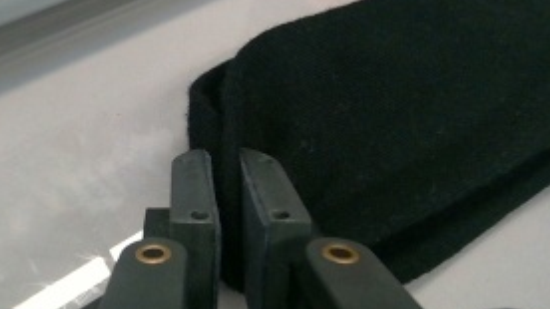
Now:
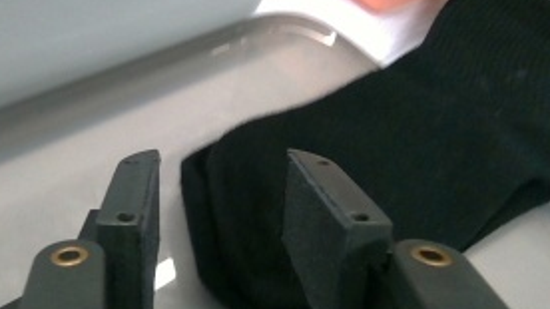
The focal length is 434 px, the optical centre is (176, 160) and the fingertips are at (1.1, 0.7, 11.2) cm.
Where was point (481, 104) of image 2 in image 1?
out of view
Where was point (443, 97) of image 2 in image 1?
[510, 8]
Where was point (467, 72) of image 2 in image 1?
out of view
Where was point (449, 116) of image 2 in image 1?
[514, 29]
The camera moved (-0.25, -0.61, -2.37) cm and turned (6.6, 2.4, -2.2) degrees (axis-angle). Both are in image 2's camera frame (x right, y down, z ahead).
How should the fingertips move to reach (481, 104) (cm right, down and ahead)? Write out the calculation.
Match in image 1: out of view, so can't triangulate
Estimated depth ≈ 19.9 cm
Right of the camera ≈ 14.2 cm
Down from the camera ≈ -2.6 cm
From the fingertips = (right, down, depth) − fingertips = (14.2, -2.6, 19.9) − (1.1, 0.7, 11.2) = (13.1, -3.3, 8.7) cm
Between the fingers? no
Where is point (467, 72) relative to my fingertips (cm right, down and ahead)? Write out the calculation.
Match in image 1: out of view, so can't triangulate
Estimated depth ≈ 21.0 cm
Right of the camera ≈ 14.3 cm
Down from the camera ≈ -4.3 cm
From the fingertips = (right, down, depth) − fingertips = (14.3, -4.3, 21.0) − (1.1, 0.7, 11.2) = (13.2, -5.0, 9.8) cm
Between the fingers? no
